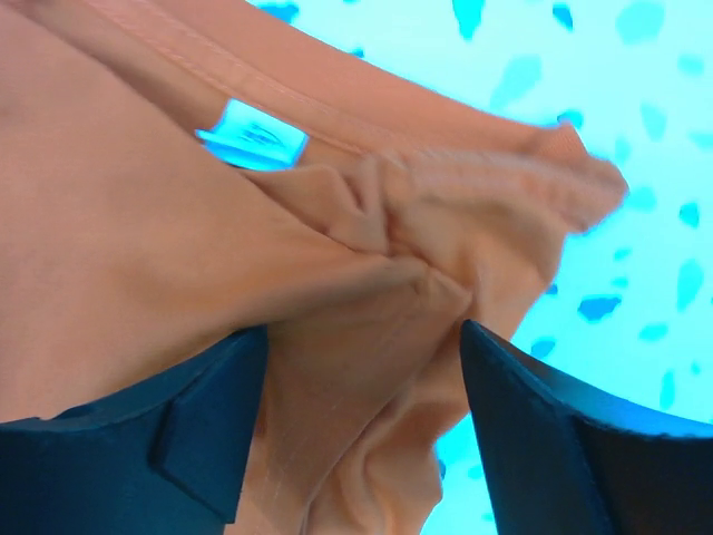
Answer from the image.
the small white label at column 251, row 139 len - 3 centimetres
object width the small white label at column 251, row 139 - 2 centimetres
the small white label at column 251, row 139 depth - 14 centimetres
